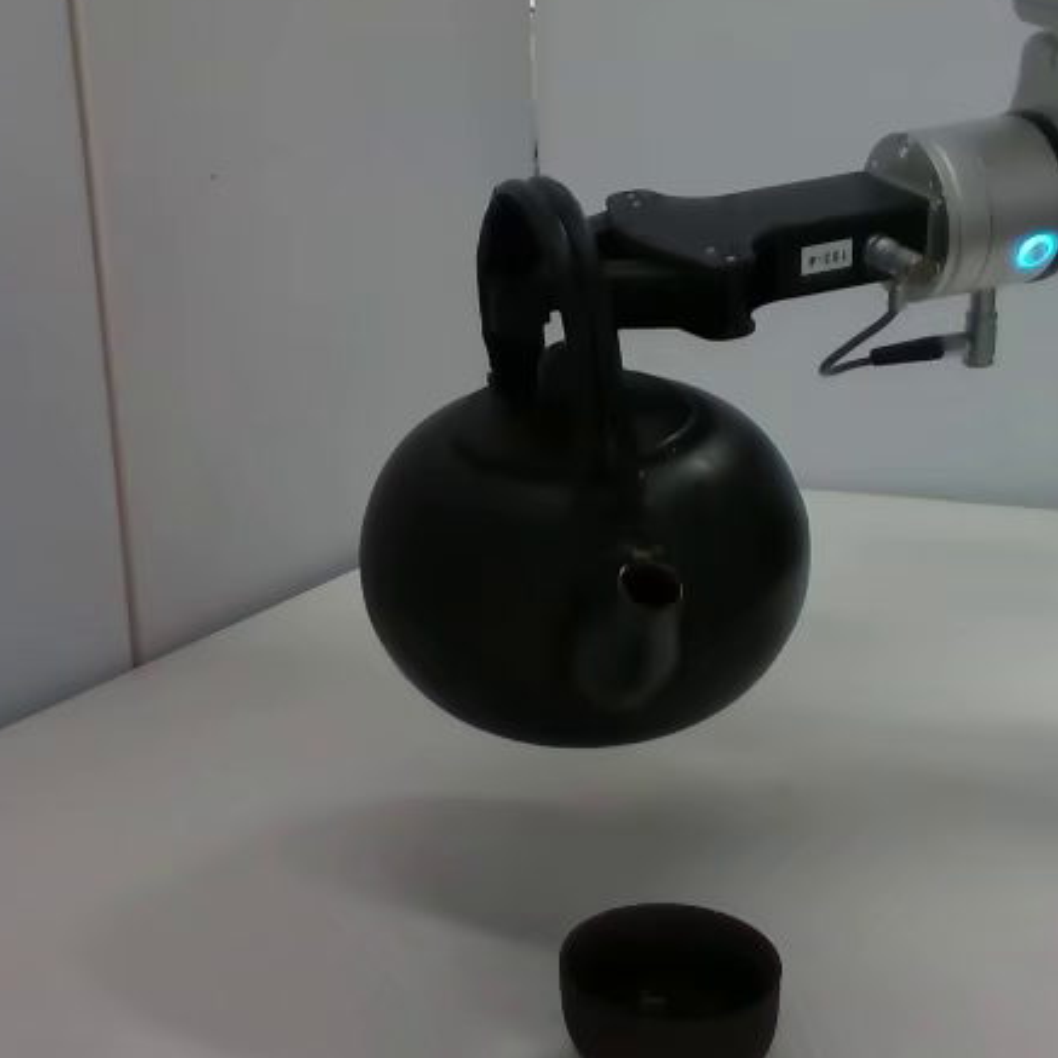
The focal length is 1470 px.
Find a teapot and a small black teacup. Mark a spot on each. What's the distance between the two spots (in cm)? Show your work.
Teapot: at (584, 553), depth ≈ 34.3 cm
Small black teacup: at (669, 986), depth ≈ 36.1 cm
Difference across the image ≈ 10.9 cm
Depth difference = 36.1 - 34.3 = 1.8 cm
Straight-line distance = √(difference across the image² + depth difference²) = √(10.9² + 1.8²) = 11.0 cm
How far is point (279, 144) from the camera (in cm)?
69.0
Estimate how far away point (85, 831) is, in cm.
47.9
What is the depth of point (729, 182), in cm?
86.5
